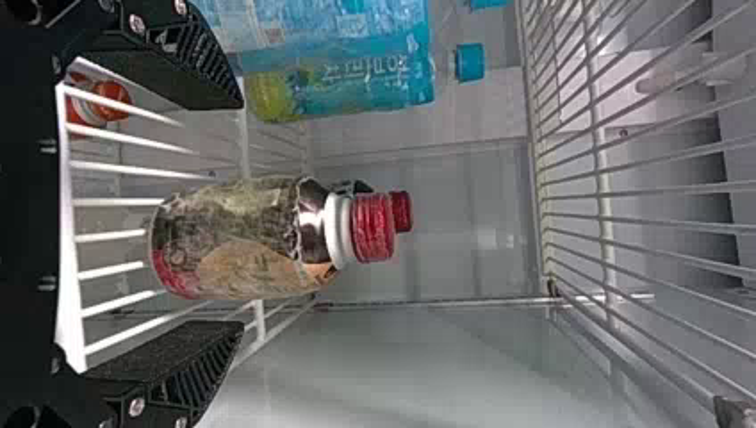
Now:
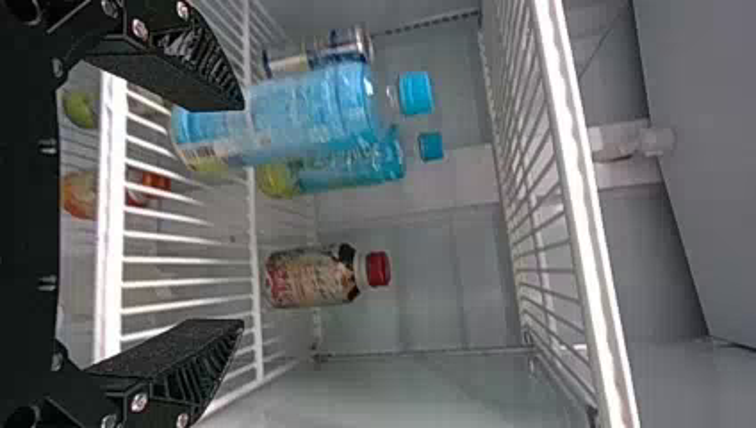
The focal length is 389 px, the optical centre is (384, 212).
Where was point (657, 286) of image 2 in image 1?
[691, 233]
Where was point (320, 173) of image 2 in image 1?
[328, 93]
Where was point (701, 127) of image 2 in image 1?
out of view
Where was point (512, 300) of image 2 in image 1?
[534, 246]
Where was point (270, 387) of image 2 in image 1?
[273, 346]
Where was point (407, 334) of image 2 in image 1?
[416, 281]
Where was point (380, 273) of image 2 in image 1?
[404, 218]
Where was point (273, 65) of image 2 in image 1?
out of view
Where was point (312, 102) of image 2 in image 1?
out of view
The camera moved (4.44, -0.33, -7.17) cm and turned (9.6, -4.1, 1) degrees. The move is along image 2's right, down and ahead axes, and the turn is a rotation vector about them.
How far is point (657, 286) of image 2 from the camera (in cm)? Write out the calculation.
In image 1: (691, 233)
Lens distortion: small
With the camera's turn undone = (691, 233) rotated by (-9.6, 4.1, -1) degrees = (748, 297)
Shift in x = 748 - 657 = 91 px
Pixels from centre = 748 - 384 = 364 px
Depth = (focal length * move right - pixels from centre * move ahead) / shift = (389 * 4.44 - 364 * (-7.17)) / 91 = (1727.16 - (-2609.88)) / 91 = 4337.04 / 91 = 47.7 cm
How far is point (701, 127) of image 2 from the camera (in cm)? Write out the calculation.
In image 1: out of view, so can't triangulate
Estimated depth: about 39.8 cm
